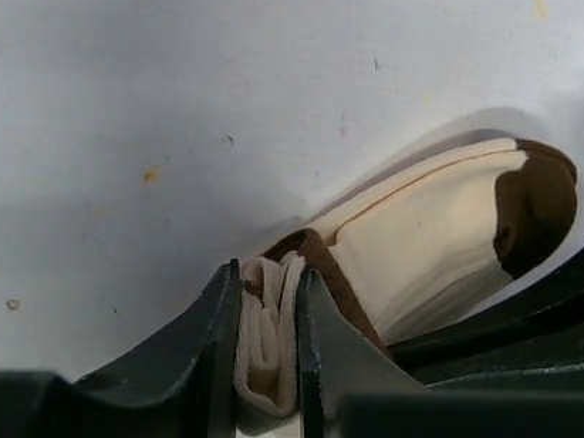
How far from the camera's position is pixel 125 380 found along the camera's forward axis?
7.5cm

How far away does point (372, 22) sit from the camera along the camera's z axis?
0.152 m

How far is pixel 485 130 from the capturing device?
196 mm

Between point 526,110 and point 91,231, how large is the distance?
0.522 ft

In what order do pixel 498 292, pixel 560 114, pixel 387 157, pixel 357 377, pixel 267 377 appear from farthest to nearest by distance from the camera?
1. pixel 498 292
2. pixel 560 114
3. pixel 387 157
4. pixel 267 377
5. pixel 357 377

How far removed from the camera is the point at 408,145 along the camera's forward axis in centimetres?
17.9

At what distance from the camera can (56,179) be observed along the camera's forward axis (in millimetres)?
123

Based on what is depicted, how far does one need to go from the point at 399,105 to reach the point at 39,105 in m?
0.102

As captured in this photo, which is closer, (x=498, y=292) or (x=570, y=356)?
(x=570, y=356)

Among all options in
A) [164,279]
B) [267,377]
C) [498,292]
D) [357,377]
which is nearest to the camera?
[357,377]

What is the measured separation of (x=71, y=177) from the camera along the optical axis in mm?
125

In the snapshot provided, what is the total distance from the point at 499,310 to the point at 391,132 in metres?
0.072

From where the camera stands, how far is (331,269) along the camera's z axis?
0.162 m

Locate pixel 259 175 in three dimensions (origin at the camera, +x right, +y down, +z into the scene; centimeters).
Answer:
(-0.9, -1.2, 15.2)

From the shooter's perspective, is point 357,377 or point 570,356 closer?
point 357,377

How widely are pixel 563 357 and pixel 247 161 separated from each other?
108 mm

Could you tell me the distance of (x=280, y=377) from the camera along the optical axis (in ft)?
0.404

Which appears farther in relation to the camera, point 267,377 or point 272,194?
point 272,194

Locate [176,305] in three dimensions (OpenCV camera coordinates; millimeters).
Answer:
(-32, 24, 155)

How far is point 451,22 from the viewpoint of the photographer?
0.168m

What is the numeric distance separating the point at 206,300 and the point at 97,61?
56 millimetres

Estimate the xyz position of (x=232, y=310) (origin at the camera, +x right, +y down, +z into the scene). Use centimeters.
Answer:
(-1.2, 1.8, 11.2)

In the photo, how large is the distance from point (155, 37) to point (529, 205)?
154 mm
